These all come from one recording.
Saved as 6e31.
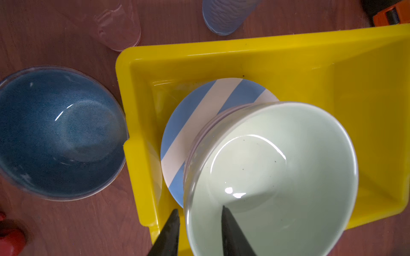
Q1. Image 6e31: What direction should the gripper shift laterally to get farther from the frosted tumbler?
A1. right

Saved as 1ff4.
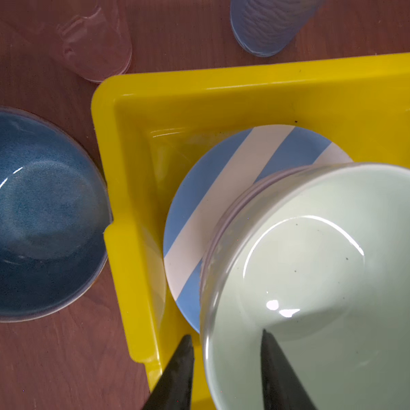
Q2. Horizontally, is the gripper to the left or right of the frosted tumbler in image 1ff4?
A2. right

